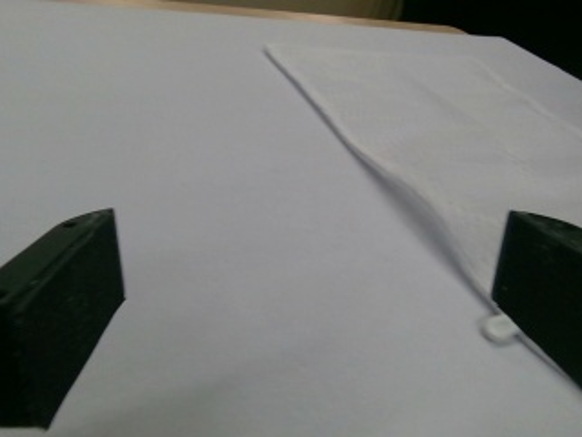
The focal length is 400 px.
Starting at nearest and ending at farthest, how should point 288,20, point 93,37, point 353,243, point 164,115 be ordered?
point 353,243
point 164,115
point 93,37
point 288,20

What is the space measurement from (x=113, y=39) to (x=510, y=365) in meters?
0.369

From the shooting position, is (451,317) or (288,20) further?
(288,20)

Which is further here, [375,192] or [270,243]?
[375,192]

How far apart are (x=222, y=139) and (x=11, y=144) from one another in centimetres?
12.3

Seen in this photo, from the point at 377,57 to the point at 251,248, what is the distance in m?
0.337

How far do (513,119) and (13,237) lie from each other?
0.435m

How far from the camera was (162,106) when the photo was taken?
27.5 centimetres

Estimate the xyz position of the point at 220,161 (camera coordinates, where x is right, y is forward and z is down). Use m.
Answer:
(-0.044, 0.245, -0.036)

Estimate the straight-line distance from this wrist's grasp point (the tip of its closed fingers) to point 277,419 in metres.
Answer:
0.079

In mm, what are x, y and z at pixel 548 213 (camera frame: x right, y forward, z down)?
(182, 290, -3)

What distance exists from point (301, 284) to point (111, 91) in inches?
7.78

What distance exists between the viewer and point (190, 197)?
0.708ft

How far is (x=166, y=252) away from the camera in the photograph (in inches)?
7.29

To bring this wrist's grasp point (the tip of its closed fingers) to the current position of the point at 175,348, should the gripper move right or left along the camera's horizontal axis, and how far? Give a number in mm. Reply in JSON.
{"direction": "left", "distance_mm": 49}

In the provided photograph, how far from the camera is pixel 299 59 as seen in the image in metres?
0.391

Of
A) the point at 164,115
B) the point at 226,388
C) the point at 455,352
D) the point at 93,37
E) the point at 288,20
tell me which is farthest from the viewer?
the point at 288,20

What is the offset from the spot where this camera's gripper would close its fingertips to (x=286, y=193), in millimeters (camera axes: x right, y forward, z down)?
(-6, 125, -17)

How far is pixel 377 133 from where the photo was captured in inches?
12.47

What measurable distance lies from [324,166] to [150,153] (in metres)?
0.112

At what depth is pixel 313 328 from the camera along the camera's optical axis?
17.5 cm

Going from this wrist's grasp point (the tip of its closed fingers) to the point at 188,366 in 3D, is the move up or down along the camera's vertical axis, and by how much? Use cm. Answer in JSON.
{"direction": "down", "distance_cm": 5.5}

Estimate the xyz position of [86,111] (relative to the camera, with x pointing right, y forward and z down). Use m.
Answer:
(-0.134, 0.249, -0.070)

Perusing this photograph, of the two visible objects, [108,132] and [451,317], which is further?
[108,132]

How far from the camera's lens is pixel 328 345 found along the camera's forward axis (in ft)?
0.562

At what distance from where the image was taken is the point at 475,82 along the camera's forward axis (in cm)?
46.0

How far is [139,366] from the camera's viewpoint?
0.475ft
